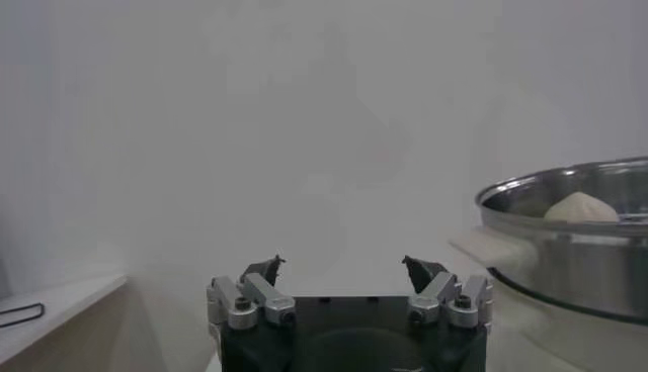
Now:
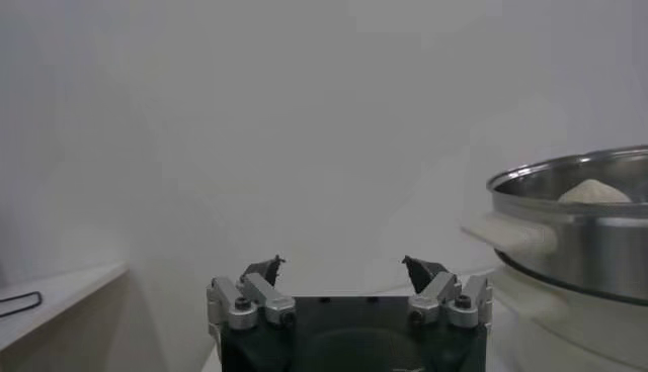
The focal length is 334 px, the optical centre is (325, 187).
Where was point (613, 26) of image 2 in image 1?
[602, 39]
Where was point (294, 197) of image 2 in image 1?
[291, 207]
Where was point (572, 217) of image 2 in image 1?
[555, 234]
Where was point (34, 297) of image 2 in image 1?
[37, 308]
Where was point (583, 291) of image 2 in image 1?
[565, 306]
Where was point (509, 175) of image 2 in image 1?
[498, 188]
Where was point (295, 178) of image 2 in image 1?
[292, 189]
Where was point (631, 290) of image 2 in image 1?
[608, 306]
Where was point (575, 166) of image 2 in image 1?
[562, 178]
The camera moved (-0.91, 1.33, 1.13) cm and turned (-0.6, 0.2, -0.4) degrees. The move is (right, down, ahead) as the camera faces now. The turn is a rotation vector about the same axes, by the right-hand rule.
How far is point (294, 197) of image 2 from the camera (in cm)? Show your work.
Match in image 1: (291, 207)
Lens distortion: small
Without the rotation = (291, 207) rotated by (0.6, -0.2, 0.4) degrees = (290, 203)
Parallax in y = 203 − 197 = 6 px, too small to triangulate
Estimated depth ≈ 63.4 cm
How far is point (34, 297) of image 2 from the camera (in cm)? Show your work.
Match in image 1: (37, 308)
Lens distortion: small
Without the rotation = (37, 308) rotated by (0.6, -0.2, 0.4) degrees = (35, 302)
Parallax in y = 302 − 297 = 5 px, too small to triangulate
Estimated depth ≈ 53.0 cm
